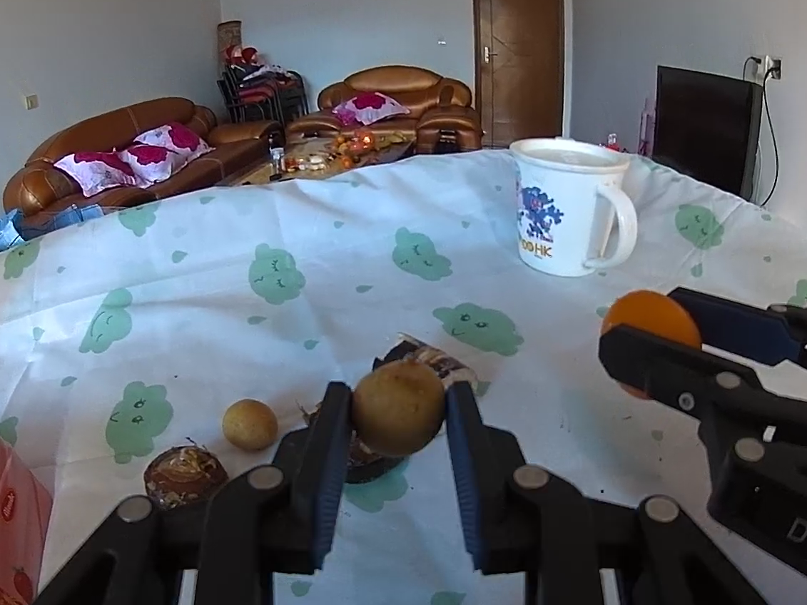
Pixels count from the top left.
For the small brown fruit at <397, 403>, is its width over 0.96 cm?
Yes.
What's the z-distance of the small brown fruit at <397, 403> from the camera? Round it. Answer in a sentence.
The distance from the camera to the small brown fruit at <397, 403> is 11 cm.
